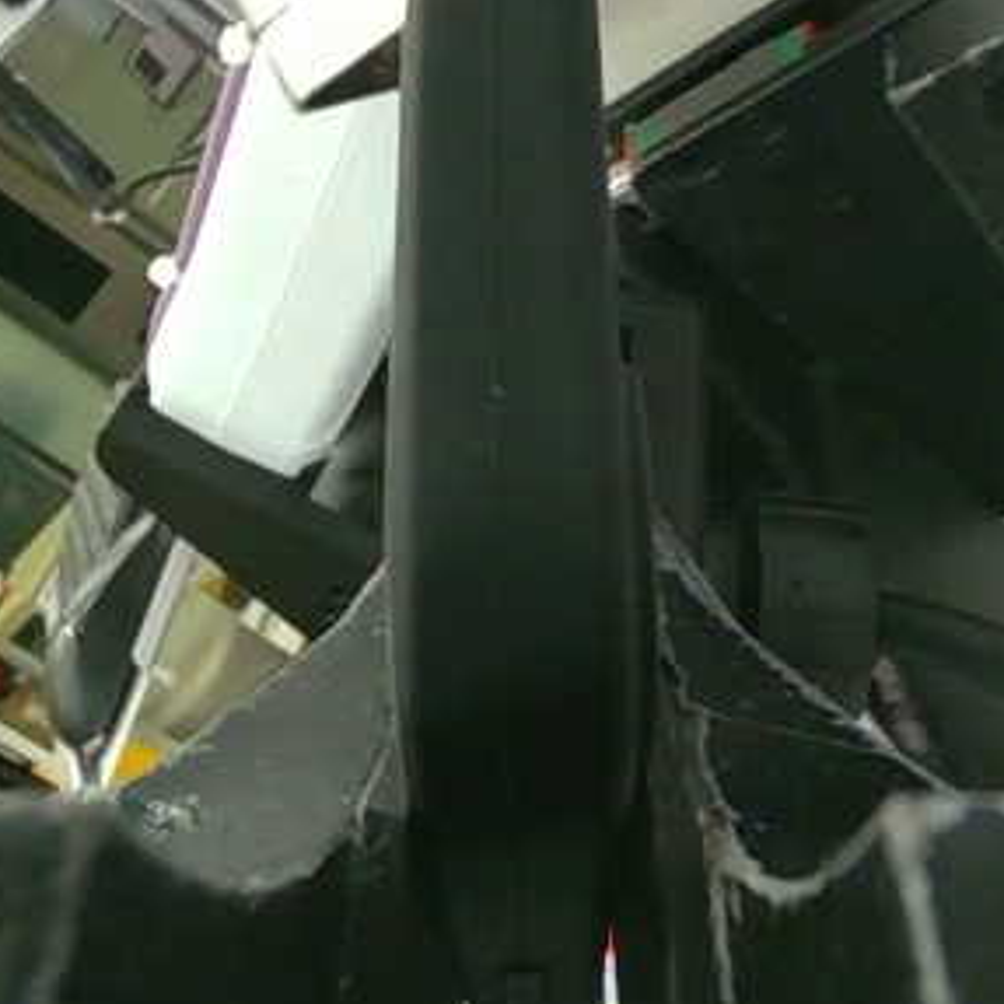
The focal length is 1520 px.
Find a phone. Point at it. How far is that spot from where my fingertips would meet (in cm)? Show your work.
Where the fingertips would meet: pixel (539, 532), depth ≈ 15.0 cm
Phone: pixel (512, 327), depth ≈ 9.2 cm
Ahead = object depth - fingertip depth = 9.2 - 15.0 = -5.8 cm
Right of the fingertips ≈ -0.1 cm
Down from the fingertips ≈ -1.9 cm
Straight-line distance = sqrt(ahead^2 + right^2 + down^2) = sqrt((-5.8)^2 + (-0.1)^2 + (-1.9)^2) = 6.1 cm
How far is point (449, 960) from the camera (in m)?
0.091
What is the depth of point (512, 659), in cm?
8.4
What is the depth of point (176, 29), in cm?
71.5
